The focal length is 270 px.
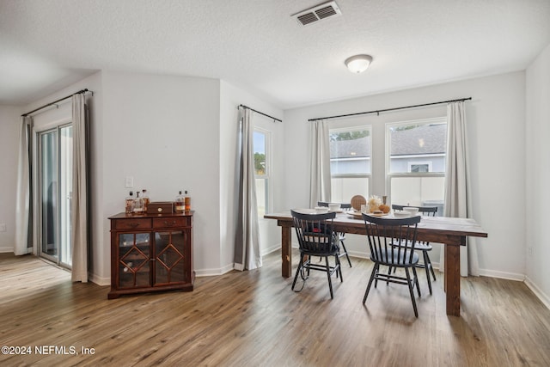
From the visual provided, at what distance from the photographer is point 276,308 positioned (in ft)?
8.42

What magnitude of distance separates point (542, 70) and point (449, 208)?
1703 millimetres

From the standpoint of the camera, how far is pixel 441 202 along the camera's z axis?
3734 mm

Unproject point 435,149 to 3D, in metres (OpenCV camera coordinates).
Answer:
(2.26, -0.48, 3.80)

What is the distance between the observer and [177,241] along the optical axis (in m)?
2.94

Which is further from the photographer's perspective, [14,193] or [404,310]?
[14,193]

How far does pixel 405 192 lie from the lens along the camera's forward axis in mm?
4000

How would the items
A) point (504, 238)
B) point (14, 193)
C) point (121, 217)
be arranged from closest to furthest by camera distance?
point (121, 217) < point (504, 238) < point (14, 193)

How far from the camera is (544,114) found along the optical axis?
2695mm

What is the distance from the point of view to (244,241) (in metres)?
3.68

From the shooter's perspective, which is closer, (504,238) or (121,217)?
(121,217)

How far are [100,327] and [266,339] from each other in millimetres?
1385

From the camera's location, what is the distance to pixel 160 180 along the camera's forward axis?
332 centimetres

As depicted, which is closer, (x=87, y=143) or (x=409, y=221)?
(x=409, y=221)

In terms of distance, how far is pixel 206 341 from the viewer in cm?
204

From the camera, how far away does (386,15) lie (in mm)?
2162

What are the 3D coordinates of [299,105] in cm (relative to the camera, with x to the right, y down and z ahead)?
(43, -137, 473)

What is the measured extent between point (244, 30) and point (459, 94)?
2.94 metres

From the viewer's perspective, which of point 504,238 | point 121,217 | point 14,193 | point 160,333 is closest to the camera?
point 160,333

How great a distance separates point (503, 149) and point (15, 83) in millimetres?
6280

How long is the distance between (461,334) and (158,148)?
11.5 feet

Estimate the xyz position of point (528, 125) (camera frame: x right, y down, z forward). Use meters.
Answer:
(2.91, -0.66, 3.09)

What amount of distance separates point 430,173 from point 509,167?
846 millimetres
